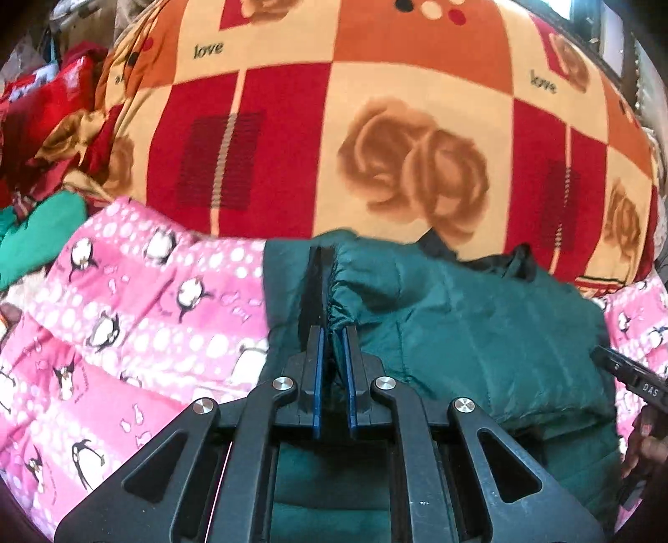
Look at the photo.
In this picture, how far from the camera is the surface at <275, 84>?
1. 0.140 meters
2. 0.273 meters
2
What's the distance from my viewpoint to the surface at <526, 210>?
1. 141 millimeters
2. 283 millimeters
2
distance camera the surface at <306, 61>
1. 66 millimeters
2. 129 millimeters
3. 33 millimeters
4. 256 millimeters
4
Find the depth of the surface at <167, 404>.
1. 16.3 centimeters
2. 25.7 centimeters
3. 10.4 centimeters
1
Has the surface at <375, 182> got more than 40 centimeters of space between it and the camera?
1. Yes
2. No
2
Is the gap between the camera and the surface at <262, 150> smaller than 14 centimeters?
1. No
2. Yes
1
